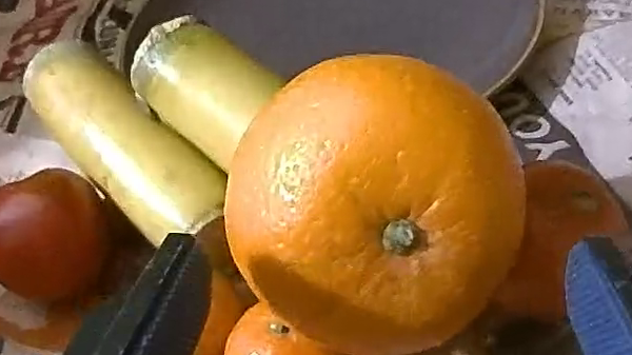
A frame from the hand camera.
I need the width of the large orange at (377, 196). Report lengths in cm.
Around 6.0 centimeters
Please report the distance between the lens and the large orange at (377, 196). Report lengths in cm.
Around 12.0 centimeters
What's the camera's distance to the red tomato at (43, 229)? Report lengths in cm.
Around 17.9 centimeters
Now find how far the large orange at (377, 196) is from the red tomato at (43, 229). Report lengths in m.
Around 0.123 meters
